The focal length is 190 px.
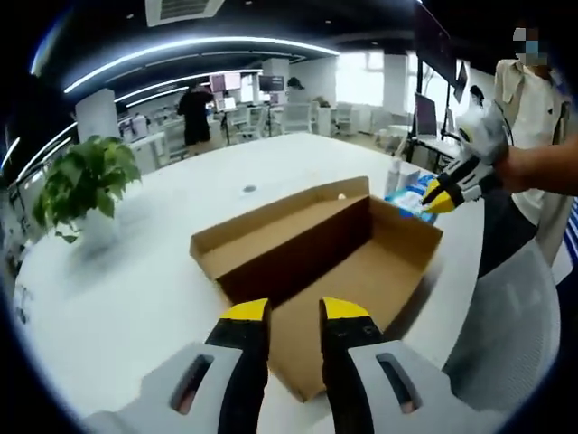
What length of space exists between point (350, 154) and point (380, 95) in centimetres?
458.4

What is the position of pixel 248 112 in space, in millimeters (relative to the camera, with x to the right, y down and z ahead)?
(-1277, -2772, 4501)

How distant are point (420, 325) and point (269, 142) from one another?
1057 millimetres

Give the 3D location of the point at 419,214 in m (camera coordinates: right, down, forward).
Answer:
(0.277, -0.001, 0.364)

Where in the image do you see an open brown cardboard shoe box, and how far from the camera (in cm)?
(361, 263), 30.8 cm

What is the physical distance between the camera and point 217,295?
0.261 m

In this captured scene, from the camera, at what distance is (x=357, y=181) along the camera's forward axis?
0.358 metres

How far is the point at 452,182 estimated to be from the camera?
227 millimetres

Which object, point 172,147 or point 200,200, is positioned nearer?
point 200,200

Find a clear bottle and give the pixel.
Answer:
[393,177]

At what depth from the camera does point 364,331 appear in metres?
0.067

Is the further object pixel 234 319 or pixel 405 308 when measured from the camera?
pixel 405 308

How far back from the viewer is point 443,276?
26.5cm

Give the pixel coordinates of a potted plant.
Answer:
(81,180)

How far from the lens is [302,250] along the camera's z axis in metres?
0.264

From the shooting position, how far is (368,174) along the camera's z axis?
2.061ft

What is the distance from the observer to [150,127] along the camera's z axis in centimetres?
360.5

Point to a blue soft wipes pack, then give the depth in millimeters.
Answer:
[412,194], 433 millimeters

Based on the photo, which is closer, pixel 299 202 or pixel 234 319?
pixel 234 319

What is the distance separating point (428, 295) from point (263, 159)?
28.87 inches

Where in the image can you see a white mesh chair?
[506, 334]

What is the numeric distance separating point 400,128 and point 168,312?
2593 millimetres
